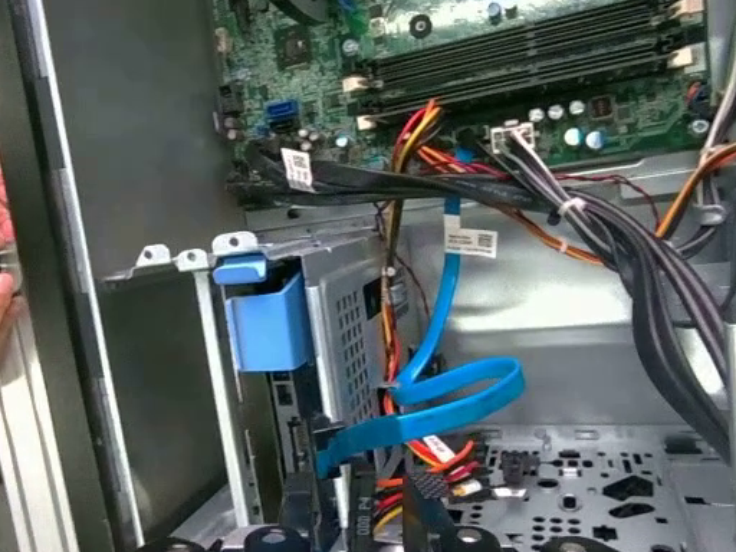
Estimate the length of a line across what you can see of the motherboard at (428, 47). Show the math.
Actual span ≈ 24.5 cm
Edges: (216, 47), (706, 47)
Span in the image = 706 - 216 = 490 px
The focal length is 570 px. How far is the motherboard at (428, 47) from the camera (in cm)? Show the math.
Depth = focal length × actual span / span in the image = 570 × 24.5 / 490 = 28.5 cm
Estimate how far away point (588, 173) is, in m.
0.280
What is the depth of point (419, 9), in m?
0.290
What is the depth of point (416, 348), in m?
0.292
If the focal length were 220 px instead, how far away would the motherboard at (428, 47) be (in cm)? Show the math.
Depth = focal length × actual span / span in the image = 220 × 24.5 / 490 = 11.0 cm
